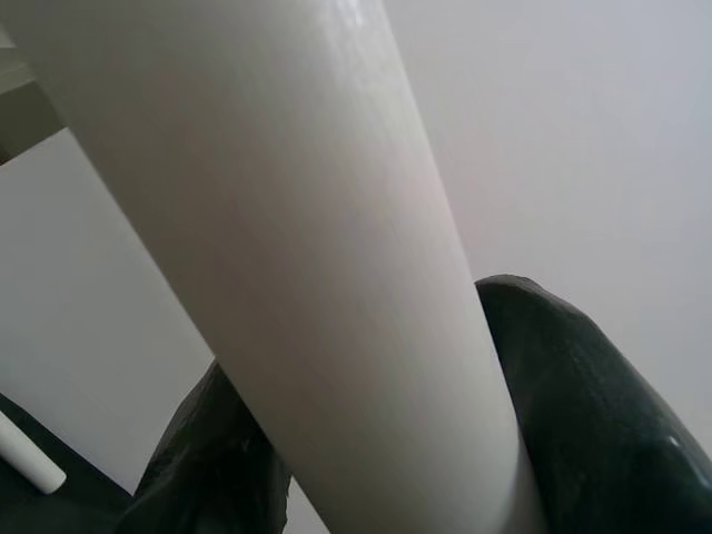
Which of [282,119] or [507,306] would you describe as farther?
[507,306]

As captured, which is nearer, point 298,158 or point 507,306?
point 298,158

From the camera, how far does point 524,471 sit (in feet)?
0.208

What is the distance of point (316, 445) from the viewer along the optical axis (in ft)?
0.188

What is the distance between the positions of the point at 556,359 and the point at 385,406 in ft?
0.085

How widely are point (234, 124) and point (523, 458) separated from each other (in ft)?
0.192

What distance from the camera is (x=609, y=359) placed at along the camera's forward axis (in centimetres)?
6.1

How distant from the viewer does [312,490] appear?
6.3cm

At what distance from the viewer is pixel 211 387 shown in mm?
68

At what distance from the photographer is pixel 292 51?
0.048 metres

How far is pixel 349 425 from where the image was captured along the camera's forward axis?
55 millimetres

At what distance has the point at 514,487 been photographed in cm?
6.2

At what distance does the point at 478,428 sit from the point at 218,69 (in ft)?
0.173

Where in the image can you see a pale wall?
[580,135]

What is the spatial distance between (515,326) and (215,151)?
0.051 metres

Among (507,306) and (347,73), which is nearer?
(347,73)

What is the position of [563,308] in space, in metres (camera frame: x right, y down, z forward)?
(0.032, 0.007, 0.069)

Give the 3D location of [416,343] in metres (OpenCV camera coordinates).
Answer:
(0.007, 0.010, 0.054)
